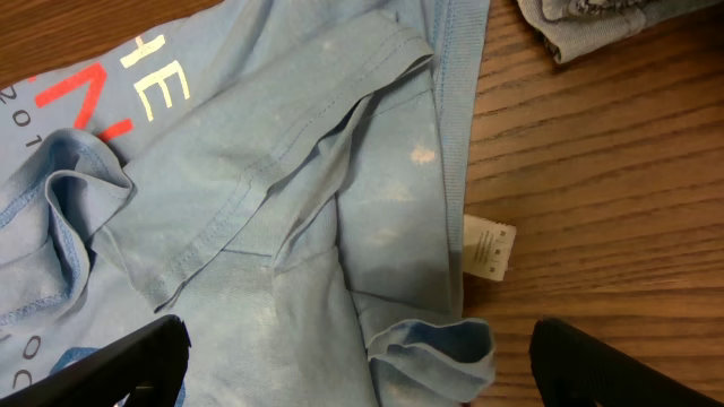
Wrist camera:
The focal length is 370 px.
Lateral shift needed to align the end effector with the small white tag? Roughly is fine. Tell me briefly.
Looks like 60 millimeters to the right.

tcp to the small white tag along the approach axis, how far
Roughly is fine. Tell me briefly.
76 millimeters ahead.

